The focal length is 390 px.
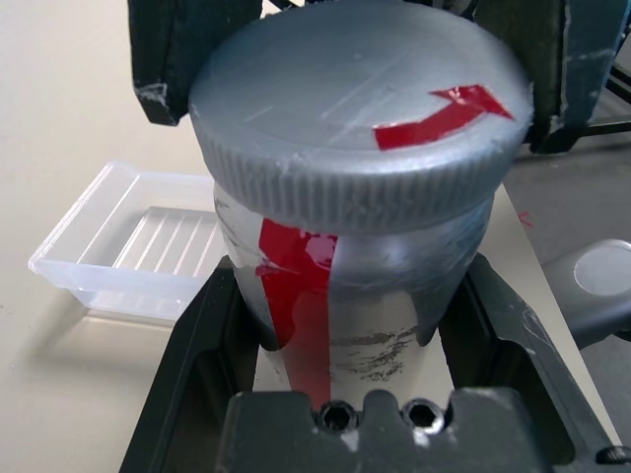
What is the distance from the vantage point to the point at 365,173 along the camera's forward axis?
5.1 cm

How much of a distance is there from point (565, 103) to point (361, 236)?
0.041 m

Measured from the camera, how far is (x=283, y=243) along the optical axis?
2.51 inches

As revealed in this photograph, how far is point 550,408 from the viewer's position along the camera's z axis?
66mm

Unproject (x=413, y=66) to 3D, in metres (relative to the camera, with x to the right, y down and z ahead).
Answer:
(0.016, -0.028, 0.063)

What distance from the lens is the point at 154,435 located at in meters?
0.065

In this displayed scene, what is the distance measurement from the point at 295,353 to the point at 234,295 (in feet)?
0.064

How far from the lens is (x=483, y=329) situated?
79mm

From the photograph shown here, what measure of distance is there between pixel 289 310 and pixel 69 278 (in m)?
0.175

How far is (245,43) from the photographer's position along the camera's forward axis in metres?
0.071

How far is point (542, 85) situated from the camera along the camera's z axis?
0.217 feet

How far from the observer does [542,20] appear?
0.065m

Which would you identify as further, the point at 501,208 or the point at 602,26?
the point at 501,208

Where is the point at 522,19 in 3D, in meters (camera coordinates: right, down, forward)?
(0.037, -0.039, 0.069)

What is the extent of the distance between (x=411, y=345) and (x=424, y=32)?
64 millimetres

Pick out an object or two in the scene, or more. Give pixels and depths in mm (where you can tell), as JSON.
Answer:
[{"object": "clear plastic box", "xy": [129, 247]}, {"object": "silver-grey bottle", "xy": [345, 286], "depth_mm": 66}]

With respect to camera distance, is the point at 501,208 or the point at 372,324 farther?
the point at 501,208
